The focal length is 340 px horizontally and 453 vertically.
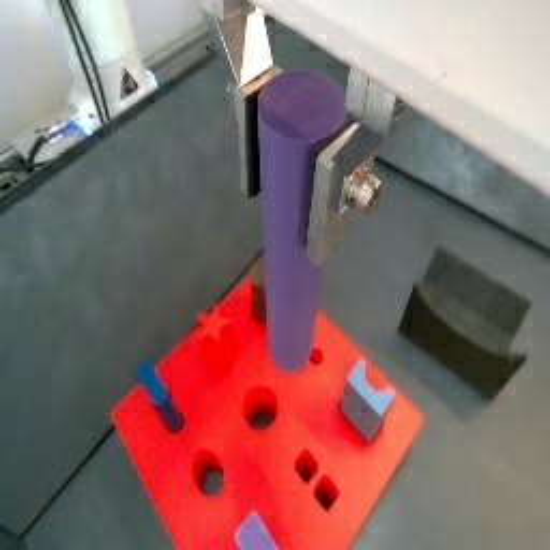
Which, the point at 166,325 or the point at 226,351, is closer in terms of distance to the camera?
the point at 226,351

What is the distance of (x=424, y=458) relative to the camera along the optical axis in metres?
0.363

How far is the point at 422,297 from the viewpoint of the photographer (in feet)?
1.259

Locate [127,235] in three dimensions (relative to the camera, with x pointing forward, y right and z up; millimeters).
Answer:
(406, -170, 38)

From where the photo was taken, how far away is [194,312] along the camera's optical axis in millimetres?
449

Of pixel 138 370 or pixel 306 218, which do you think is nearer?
pixel 306 218

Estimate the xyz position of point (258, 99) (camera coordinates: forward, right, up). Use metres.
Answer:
(0.126, -0.004, 0.050)

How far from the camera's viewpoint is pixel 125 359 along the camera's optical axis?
401mm

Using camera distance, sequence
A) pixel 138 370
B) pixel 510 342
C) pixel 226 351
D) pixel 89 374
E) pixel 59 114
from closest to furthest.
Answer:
pixel 138 370, pixel 226 351, pixel 89 374, pixel 510 342, pixel 59 114

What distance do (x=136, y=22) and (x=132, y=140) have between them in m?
0.628

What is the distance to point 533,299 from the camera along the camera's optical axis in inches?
17.91

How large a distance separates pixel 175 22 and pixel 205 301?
78.0 centimetres

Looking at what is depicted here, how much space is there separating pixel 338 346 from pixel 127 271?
0.257 m

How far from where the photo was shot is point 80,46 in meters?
0.509

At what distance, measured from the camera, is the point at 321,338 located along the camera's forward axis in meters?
0.383

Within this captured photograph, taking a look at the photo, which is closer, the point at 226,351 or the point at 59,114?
the point at 226,351

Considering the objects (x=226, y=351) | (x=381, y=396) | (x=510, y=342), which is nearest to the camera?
(x=381, y=396)

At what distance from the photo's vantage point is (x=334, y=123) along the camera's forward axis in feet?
0.401

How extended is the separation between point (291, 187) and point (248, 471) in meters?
0.251

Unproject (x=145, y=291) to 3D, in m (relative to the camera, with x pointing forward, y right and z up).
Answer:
(0.415, -0.152, -0.013)

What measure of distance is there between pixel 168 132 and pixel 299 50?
259mm

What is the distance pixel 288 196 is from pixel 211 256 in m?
0.341

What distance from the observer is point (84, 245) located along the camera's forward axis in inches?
14.97
